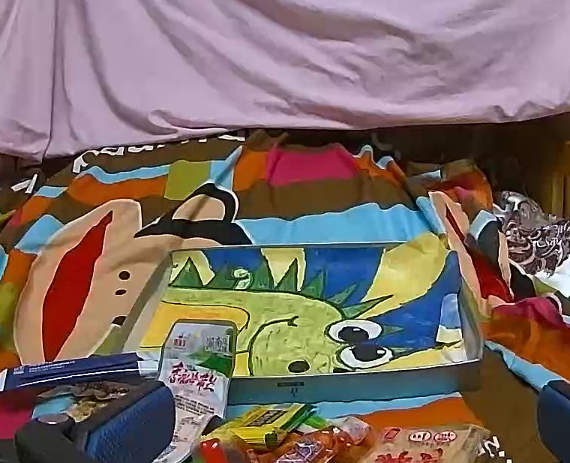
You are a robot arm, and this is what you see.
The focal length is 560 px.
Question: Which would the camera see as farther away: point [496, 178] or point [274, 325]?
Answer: point [496, 178]

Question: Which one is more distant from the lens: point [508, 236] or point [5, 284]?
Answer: point [508, 236]

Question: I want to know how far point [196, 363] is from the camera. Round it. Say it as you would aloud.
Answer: eighteen inches

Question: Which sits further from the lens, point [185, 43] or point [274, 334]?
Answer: point [185, 43]

